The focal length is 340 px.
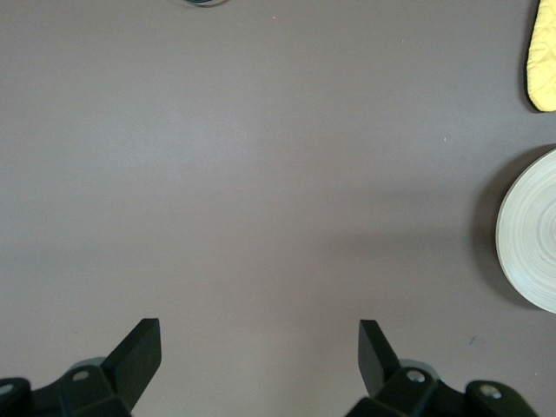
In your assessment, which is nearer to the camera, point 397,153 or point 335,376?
point 397,153

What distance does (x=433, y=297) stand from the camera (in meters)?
0.621

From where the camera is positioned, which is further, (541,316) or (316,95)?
(541,316)

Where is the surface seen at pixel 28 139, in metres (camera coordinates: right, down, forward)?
(-0.460, -0.133, 0.608)

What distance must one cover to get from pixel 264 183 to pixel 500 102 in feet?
1.405

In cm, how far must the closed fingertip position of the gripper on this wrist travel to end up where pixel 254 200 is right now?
45.2

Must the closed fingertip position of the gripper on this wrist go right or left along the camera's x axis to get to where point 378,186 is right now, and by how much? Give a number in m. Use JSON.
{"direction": "right", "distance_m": 0.183}

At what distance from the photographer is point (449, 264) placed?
0.612 meters

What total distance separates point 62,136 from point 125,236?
0.694ft

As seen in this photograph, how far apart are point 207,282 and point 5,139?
0.451 m

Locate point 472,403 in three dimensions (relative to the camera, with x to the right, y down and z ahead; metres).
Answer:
(0.054, 0.054, 0.094)

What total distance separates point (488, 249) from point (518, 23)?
0.384 m

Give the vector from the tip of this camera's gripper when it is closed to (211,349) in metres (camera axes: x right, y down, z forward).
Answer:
(-0.124, 0.205, 0.487)

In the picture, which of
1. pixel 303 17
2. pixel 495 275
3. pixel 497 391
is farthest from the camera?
pixel 495 275

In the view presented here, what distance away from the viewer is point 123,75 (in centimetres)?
58.6

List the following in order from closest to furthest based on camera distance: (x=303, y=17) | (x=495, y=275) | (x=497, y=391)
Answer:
1. (x=497, y=391)
2. (x=303, y=17)
3. (x=495, y=275)

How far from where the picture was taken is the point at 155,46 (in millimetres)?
578

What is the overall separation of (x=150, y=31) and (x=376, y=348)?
633 mm

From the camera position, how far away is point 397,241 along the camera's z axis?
60.9cm

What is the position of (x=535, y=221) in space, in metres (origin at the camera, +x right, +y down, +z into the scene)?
(0.444, 0.017, 0.581)

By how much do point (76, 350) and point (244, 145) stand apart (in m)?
0.526

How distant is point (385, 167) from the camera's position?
59.1 cm

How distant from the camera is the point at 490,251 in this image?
1.988ft

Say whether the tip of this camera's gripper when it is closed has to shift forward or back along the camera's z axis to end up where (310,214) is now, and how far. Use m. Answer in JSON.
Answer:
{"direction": "forward", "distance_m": 0.442}

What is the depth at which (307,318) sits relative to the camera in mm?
635

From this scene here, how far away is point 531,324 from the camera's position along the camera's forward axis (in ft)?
2.040
